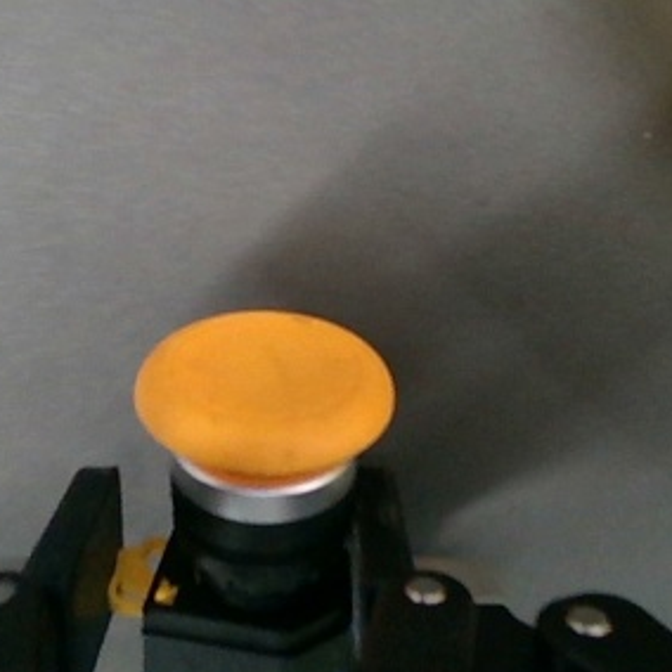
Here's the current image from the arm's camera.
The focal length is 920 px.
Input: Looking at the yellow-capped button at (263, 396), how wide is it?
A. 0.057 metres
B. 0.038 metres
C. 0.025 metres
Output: B.
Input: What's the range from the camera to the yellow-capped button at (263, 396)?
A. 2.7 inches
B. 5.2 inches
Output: B.
